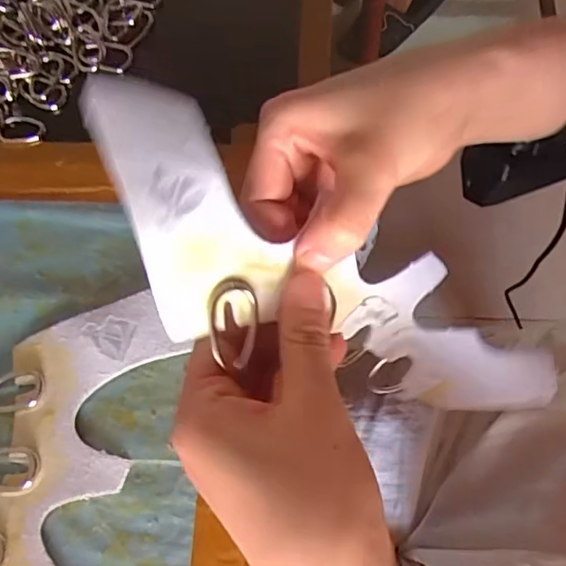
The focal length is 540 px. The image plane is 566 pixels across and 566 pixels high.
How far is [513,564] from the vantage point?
0.320 meters

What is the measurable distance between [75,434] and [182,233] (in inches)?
4.93

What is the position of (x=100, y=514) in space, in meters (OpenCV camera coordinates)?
(-0.083, 0.105, 0.245)

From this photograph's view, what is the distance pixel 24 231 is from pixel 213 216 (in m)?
0.160

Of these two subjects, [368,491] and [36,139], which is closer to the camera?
[368,491]

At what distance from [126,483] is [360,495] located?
0.127 metres

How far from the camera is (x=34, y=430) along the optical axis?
258 millimetres

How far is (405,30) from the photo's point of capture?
1142mm

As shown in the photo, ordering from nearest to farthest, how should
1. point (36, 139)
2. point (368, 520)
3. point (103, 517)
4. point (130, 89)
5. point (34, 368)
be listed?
point (368, 520) → point (130, 89) → point (103, 517) → point (34, 368) → point (36, 139)

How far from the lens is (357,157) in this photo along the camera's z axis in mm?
208

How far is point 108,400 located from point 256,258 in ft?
0.382

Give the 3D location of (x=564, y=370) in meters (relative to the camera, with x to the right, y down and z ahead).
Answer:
(0.200, 0.063, 0.377)

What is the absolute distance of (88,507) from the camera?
247 millimetres

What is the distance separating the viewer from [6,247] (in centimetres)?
30.3

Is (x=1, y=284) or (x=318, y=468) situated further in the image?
(x=1, y=284)

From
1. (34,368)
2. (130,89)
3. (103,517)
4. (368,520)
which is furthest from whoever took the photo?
(34,368)

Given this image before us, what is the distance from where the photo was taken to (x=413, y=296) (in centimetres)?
24.7

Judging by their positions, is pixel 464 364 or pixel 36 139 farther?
pixel 36 139

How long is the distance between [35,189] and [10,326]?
8.4 centimetres

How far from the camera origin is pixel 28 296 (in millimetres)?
289

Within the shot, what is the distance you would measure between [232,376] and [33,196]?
0.613 ft

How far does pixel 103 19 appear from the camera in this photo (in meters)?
0.360

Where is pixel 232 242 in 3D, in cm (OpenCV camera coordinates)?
(-1.9, -1.5, 20.3)
